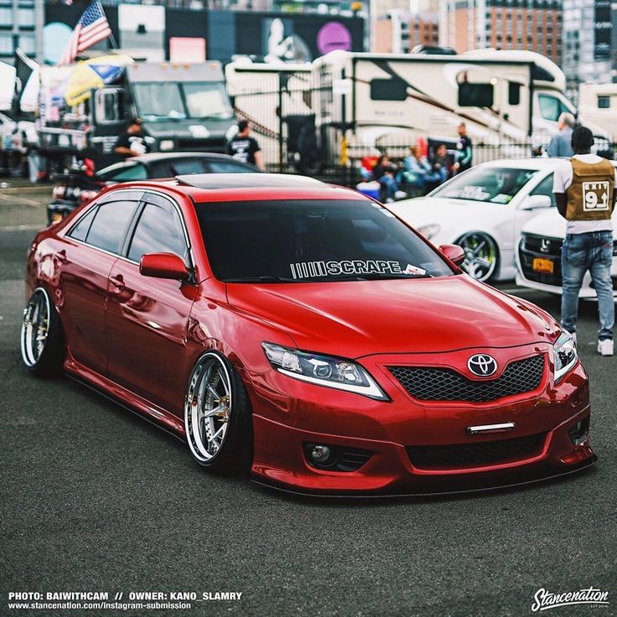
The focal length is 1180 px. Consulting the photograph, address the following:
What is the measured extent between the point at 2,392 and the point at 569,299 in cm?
432

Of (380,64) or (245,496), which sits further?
(380,64)

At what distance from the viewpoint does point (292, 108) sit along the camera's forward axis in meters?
31.0

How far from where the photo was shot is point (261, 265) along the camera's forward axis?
6.21m

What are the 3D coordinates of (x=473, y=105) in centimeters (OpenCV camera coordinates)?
(407, -503, 2922)

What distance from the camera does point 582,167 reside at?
8867 mm

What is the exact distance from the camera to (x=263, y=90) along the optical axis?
3175 cm

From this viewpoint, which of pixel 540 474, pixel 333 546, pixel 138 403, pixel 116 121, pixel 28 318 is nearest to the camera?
pixel 333 546

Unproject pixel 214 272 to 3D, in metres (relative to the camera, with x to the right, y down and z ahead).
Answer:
(-0.49, -0.19, 6.08)

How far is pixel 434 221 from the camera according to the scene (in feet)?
43.7

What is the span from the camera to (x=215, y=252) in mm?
6219

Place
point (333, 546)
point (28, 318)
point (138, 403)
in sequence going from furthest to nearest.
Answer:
point (28, 318)
point (138, 403)
point (333, 546)

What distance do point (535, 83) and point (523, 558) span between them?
26.9 meters

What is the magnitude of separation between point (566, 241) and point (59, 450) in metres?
4.63

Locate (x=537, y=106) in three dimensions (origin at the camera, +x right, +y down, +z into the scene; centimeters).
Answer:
(582, -512, 3000)

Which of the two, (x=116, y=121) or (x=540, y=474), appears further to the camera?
(x=116, y=121)

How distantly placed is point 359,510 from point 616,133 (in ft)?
97.7

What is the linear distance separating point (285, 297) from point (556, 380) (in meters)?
1.35

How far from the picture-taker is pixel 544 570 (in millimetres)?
4324

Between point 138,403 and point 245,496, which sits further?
point 138,403

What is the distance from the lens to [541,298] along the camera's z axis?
12.5 meters

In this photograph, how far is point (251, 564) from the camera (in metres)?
4.41

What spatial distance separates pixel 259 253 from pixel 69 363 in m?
1.90
